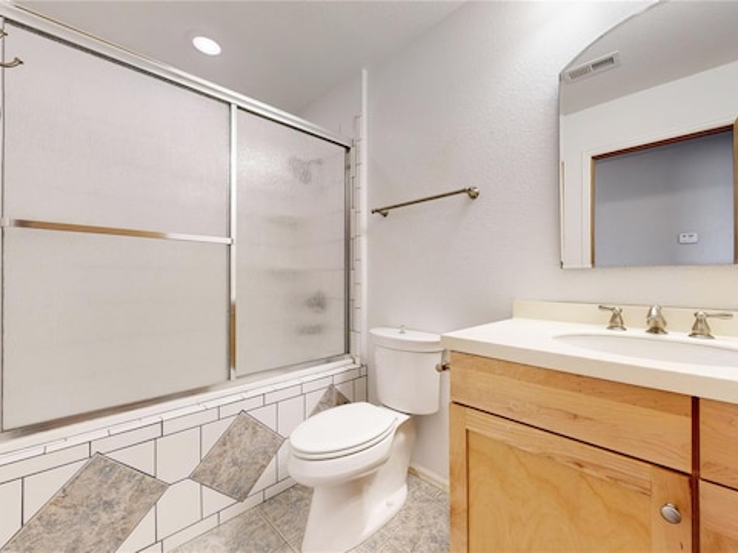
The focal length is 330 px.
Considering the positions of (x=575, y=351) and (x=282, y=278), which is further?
(x=282, y=278)

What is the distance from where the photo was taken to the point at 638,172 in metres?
0.97

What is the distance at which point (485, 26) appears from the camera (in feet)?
4.38

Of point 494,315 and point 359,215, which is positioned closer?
point 494,315

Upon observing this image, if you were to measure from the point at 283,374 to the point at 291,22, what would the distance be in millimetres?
1646

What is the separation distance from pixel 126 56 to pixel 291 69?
2.93ft

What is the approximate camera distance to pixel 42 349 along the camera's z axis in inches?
43.9

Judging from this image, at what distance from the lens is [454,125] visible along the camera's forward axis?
1.45 metres

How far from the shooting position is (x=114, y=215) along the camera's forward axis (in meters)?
1.25

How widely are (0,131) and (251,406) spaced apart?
1.19m

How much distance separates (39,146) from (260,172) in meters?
0.71

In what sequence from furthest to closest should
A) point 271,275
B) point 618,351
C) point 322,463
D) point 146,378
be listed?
1. point 271,275
2. point 146,378
3. point 322,463
4. point 618,351

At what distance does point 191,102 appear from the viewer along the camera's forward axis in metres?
1.41

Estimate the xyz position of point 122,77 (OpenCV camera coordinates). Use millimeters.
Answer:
(-859, -704, 1260)

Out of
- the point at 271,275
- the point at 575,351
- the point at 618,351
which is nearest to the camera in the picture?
the point at 575,351

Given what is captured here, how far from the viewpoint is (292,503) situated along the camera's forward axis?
1.46 meters

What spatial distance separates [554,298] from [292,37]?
1.71m

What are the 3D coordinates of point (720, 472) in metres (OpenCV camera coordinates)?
(0.57, 0.32, 0.48)

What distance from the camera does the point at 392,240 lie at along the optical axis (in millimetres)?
1732

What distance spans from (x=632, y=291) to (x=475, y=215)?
2.03 ft

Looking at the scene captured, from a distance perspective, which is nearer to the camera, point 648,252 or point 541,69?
point 648,252

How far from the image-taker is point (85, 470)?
1111mm

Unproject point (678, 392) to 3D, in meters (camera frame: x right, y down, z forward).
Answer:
(0.53, 0.20, 0.51)
